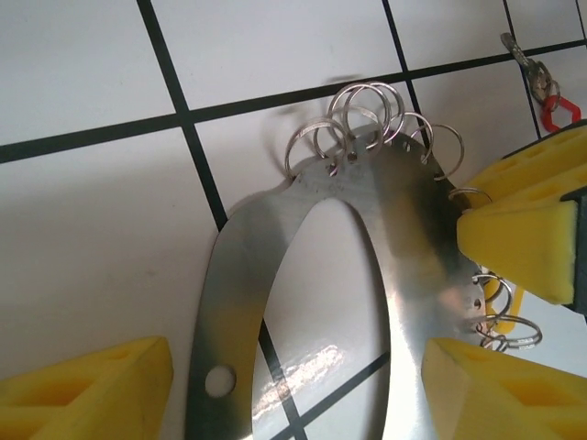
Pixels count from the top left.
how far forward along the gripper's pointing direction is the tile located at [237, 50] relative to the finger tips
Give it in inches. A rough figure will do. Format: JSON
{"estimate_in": 2}

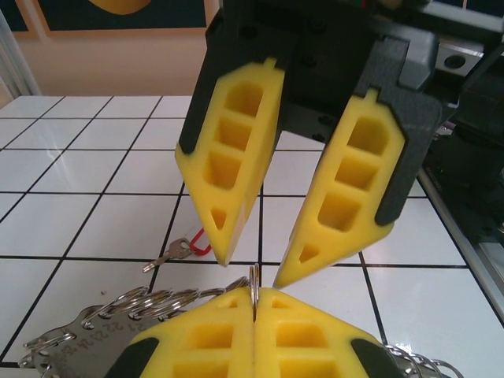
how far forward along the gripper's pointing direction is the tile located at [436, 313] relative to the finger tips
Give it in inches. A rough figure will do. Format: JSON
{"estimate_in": 5}

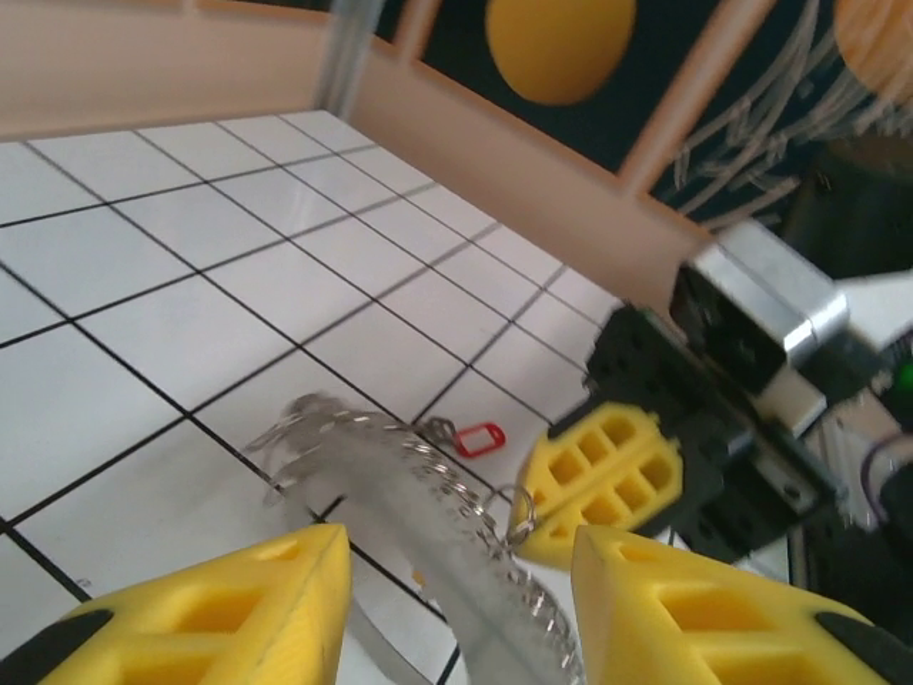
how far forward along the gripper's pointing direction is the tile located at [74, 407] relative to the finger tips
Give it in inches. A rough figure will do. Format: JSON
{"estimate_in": 7}

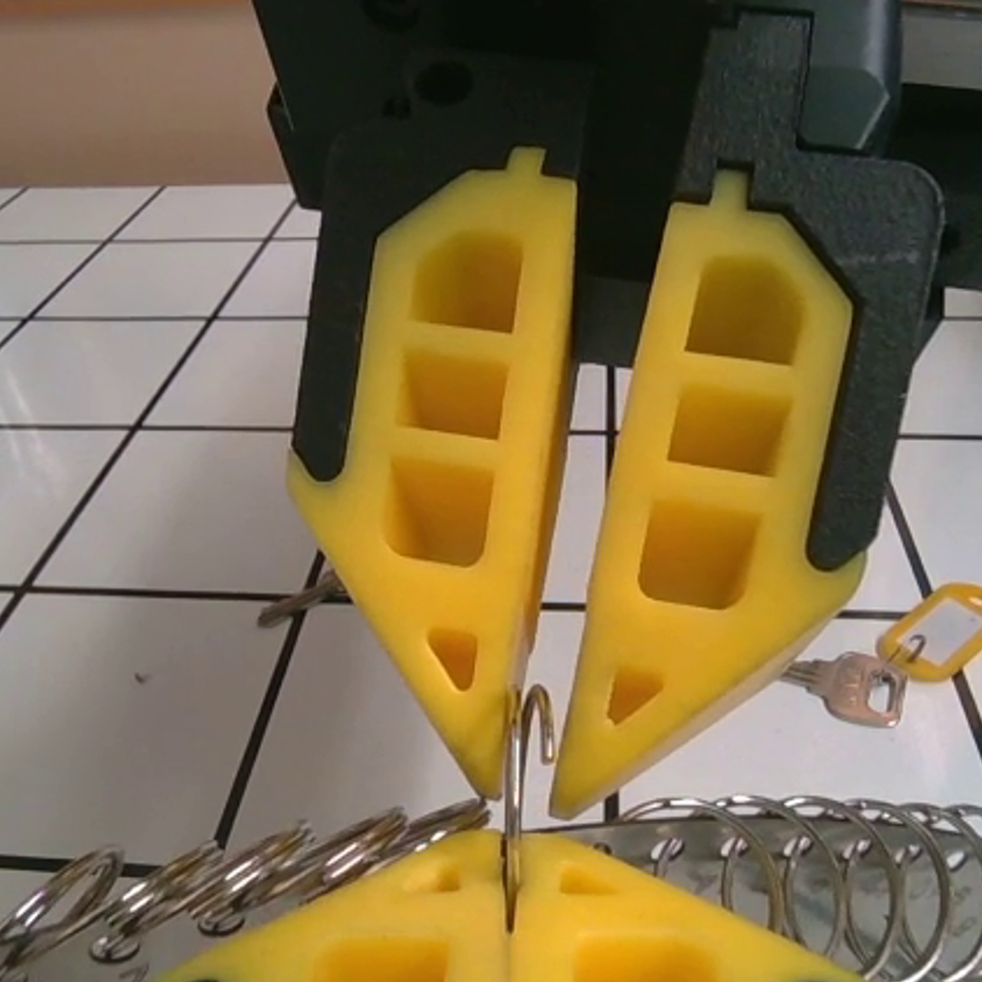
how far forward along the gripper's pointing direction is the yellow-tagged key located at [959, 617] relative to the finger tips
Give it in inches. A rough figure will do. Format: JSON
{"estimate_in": 7}

